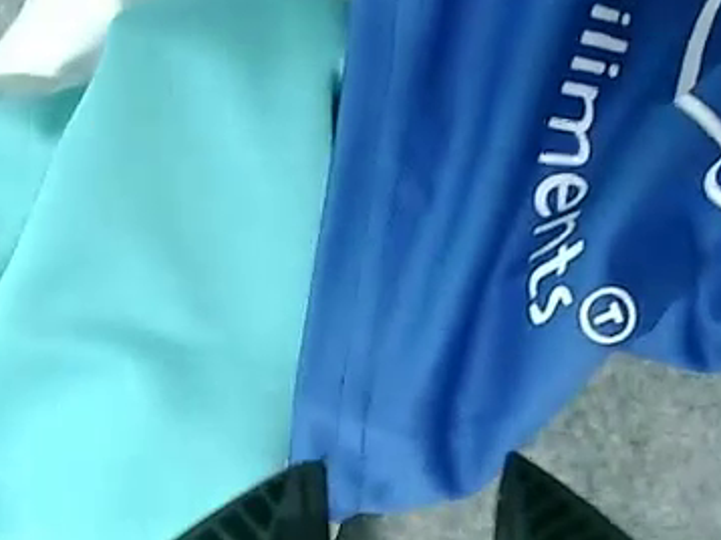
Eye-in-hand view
- estimated depth of the teal shirt seen at (x=125, y=232) (centimetres): 21.1
- camera-to-point at (x=560, y=391) distance (centimetres): 22.1
- camera depth of the point at (x=170, y=252) (centimetres): 21.3
- viewer distance to the point at (x=333, y=373) (centimetres): 22.1
- the teal shirt seen at (x=125, y=232)–the point at (x=560, y=391) distance (centimetres): 11.1
